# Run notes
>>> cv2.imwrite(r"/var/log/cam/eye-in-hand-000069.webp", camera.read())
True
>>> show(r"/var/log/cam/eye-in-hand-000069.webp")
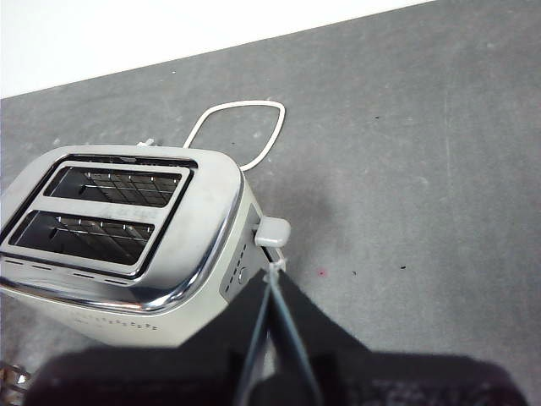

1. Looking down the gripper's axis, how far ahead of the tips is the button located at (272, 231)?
~18 cm.
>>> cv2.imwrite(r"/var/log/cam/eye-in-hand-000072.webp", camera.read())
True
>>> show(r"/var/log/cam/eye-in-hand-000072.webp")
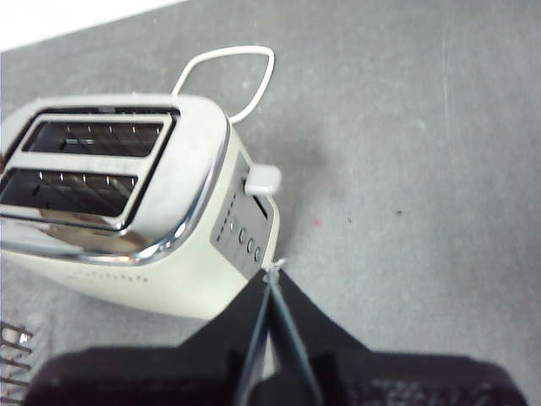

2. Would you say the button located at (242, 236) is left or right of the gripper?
Left.
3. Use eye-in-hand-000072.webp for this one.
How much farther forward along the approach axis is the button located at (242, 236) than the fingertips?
~18 cm.
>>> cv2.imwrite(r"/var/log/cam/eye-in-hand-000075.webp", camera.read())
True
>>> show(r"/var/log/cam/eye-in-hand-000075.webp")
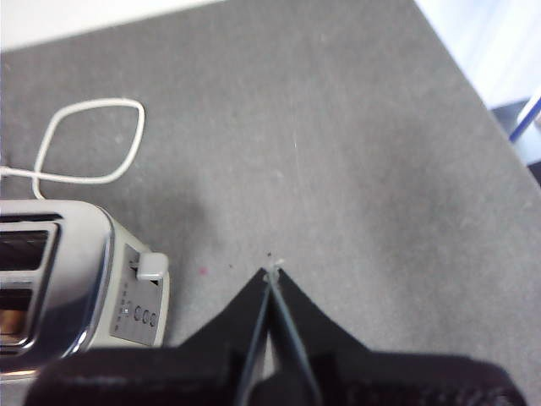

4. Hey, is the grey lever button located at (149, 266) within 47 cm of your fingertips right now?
Yes.
